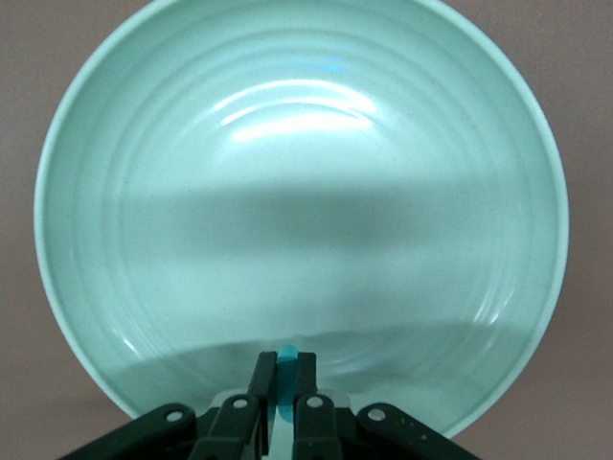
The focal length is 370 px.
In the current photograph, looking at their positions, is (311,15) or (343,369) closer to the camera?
(311,15)

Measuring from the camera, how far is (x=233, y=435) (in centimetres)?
9.7

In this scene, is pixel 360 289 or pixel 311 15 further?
pixel 360 289

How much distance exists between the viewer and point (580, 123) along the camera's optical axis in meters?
0.149

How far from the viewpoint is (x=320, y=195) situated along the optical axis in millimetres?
154

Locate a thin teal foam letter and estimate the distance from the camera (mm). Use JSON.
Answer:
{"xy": [287, 356], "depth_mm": 152}

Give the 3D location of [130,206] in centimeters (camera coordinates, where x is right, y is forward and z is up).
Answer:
(-7.5, 15.4, 1.2)

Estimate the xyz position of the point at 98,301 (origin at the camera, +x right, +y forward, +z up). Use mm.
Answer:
(-88, 154, -28)

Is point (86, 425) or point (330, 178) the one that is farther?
point (86, 425)

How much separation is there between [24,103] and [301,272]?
13.6cm

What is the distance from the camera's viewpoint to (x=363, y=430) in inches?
4.18

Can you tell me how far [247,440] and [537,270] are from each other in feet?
0.387

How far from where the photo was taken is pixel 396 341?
0.166m

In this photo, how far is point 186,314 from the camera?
16.6cm

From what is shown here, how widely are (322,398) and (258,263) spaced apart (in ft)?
0.208

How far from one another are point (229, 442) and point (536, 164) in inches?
5.17

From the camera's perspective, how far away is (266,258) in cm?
16.0

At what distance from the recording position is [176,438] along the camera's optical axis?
0.341 ft

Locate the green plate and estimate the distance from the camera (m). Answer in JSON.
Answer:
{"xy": [302, 192], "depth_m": 0.154}
